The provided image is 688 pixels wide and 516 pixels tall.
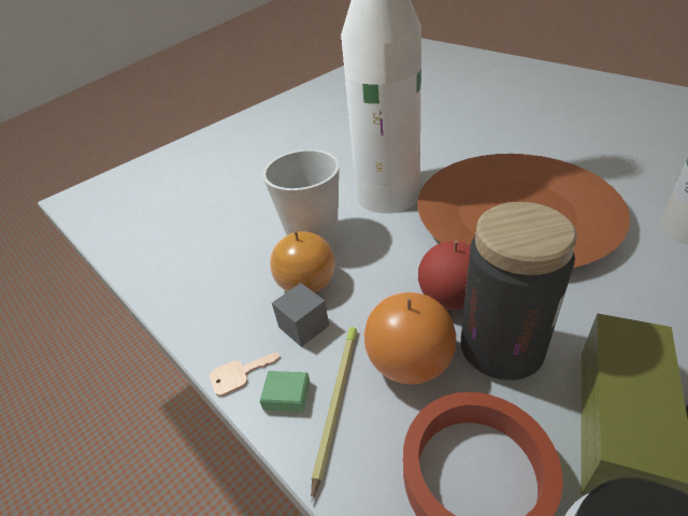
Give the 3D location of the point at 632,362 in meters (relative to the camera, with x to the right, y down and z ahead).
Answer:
(0.190, 0.069, 0.304)

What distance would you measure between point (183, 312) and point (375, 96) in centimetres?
27.8

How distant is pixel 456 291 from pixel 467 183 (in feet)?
0.695

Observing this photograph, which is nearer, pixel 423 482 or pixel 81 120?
pixel 423 482

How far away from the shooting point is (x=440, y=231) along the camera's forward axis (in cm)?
47.8

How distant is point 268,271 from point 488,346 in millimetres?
238

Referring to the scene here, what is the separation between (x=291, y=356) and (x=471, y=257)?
0.578 ft

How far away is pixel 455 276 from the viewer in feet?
1.240

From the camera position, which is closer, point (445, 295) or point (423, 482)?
point (423, 482)

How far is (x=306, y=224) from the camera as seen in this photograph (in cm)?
45.4

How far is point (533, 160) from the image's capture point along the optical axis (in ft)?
1.838

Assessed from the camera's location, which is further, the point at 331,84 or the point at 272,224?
the point at 331,84

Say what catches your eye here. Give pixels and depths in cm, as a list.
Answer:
- cup [305,201]: 43.3 cm
- cube [301,314]: 38.5 cm
- block [632,405]: 28.2 cm
- key [237,374]: 38.2 cm

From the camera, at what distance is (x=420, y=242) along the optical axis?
489 mm

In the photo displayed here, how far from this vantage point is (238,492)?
3.093 feet

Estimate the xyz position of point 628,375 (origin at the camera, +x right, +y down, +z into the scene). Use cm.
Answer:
(18.3, 7.6, 29.8)

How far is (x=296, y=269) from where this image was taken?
0.410m

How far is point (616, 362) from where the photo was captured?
1.003 feet
